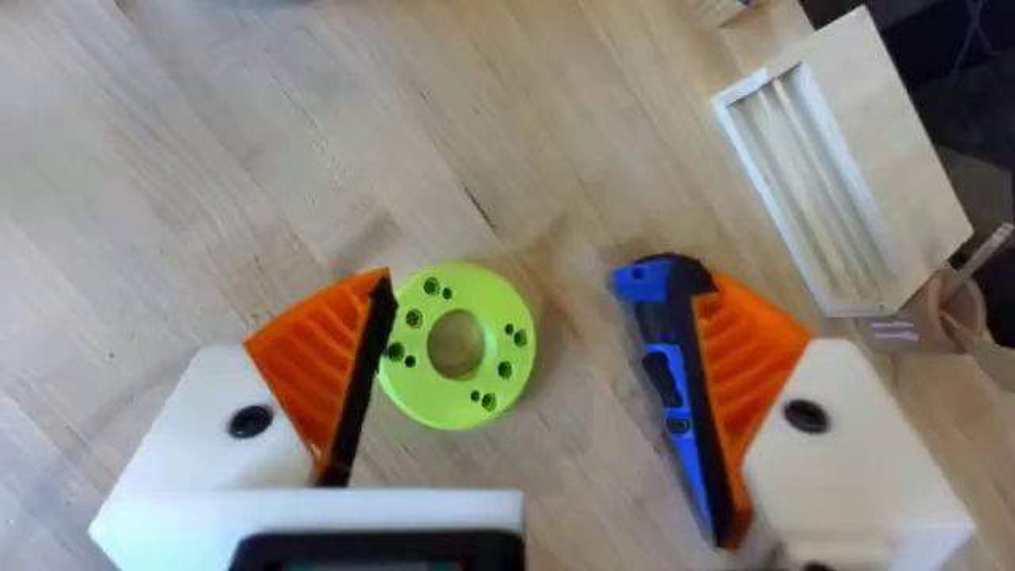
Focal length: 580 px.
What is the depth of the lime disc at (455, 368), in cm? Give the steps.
Actual span ≈ 8.6 cm
Edges: (442, 428), (479, 266)
Span in the image = √((479 - 442)² + (428 - 266)²) = 166 px
Distance = focal length · actual span / span in the image = 580 · 8.6 / 166 = 30.0 cm
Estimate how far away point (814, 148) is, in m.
0.389
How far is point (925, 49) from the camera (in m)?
1.191
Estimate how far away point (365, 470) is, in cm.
29.5
